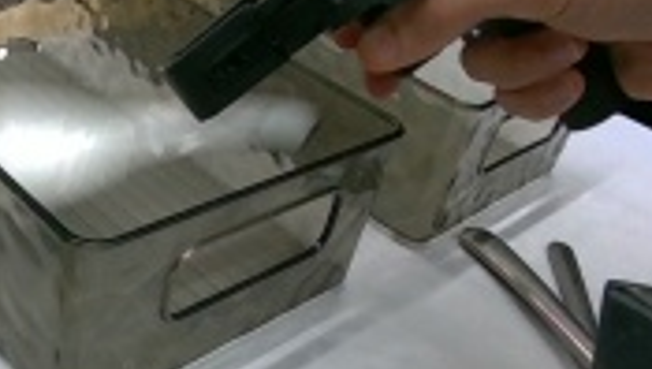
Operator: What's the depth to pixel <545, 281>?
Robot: Estimated at 39.8 cm.
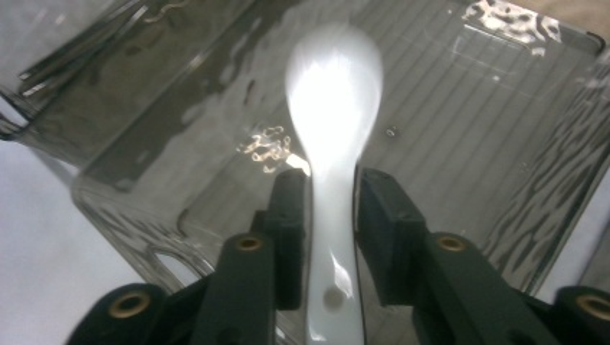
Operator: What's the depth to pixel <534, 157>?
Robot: Estimated at 17.9 cm.
